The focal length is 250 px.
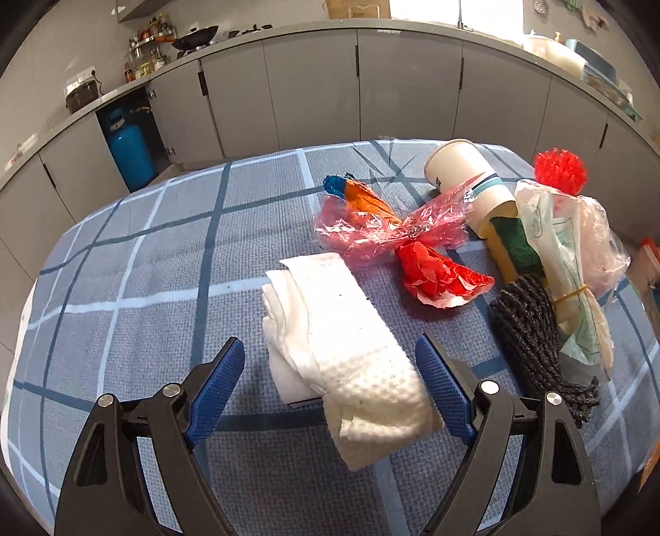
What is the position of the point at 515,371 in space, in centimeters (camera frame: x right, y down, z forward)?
(12.7, 6.8, 12.8)

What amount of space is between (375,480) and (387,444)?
41mm

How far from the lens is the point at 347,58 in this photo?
784 mm

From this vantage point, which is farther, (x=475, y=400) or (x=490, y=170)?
(x=490, y=170)

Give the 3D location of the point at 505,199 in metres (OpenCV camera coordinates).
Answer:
(0.150, -0.059, 0.170)

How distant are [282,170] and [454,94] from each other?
3.177 feet

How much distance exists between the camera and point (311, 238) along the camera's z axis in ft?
0.710

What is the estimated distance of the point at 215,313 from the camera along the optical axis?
0.177 meters

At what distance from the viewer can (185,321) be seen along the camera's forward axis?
173 millimetres

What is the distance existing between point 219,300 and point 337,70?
1105 millimetres

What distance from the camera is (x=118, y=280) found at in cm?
20.4

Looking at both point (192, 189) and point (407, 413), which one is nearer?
point (407, 413)

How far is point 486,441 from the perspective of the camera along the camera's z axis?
0.046 metres

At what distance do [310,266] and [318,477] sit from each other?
116 mm

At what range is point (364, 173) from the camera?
0.907 ft

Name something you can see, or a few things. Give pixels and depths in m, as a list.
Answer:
- green-and-yellow sponge (512, 252): 0.162 m
- checked tablecloth (136, 264): 0.217 m
- folded white paper towel (342, 334): 0.106 m
- paper cup (457, 162): 0.201 m

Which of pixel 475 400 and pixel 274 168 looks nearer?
pixel 475 400

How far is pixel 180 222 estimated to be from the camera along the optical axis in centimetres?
25.4
